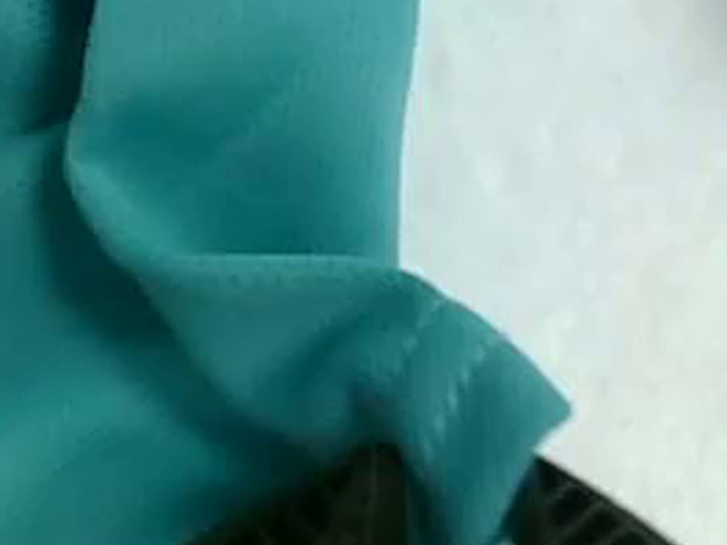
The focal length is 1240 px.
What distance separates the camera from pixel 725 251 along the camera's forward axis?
0.18m

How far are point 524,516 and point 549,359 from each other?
62 mm

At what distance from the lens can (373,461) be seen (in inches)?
5.27

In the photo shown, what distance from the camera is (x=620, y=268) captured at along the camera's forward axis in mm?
186

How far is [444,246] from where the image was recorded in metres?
0.19

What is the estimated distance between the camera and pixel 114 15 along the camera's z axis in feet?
0.52

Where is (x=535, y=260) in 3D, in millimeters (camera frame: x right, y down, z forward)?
(26, -2, 187)

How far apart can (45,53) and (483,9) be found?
0.06 metres

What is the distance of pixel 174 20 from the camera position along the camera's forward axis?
15.6 centimetres

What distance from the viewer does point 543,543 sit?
0.12 m

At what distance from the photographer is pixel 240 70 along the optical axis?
0.518 ft

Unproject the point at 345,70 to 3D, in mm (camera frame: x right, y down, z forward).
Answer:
(-2, -26, 160)

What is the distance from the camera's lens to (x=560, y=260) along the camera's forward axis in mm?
187

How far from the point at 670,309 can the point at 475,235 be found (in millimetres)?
32

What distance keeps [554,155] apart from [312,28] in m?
0.05

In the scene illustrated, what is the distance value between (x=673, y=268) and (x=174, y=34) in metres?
0.08

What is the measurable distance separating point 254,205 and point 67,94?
2.8 cm

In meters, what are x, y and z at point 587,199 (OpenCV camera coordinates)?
(0.034, -0.011, 0.185)
